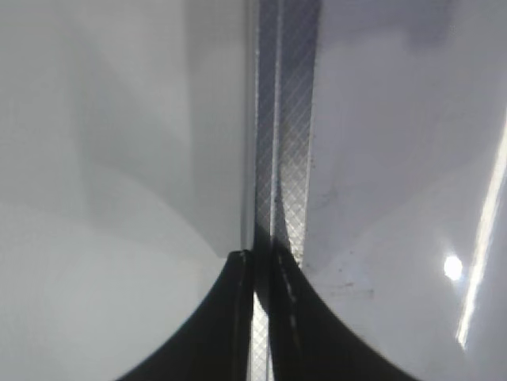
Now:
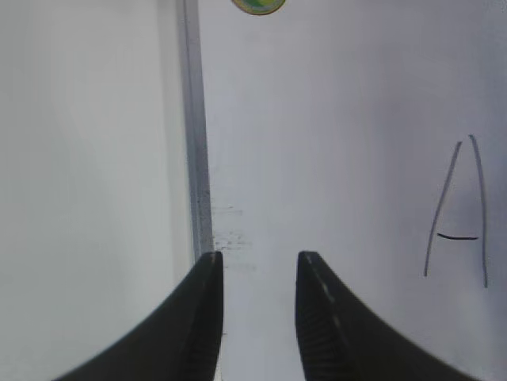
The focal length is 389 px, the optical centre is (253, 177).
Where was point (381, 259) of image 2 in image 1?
out of view
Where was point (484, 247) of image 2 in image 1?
out of view
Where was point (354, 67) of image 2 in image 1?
out of view
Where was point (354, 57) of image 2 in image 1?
out of view
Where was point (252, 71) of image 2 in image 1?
out of view
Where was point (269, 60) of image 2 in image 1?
out of view
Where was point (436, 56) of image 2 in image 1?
out of view
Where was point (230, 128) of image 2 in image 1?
[376, 69]
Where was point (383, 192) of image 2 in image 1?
out of view
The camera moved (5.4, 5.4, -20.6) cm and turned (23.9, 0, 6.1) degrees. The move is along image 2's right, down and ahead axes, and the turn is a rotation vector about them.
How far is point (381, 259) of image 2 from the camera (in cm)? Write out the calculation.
Match in image 1: out of view, so can't triangulate
Depth by eye: about 34.4 cm
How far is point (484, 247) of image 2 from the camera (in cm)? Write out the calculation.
Match in image 1: out of view, so can't triangulate
Depth by eye: about 36.3 cm
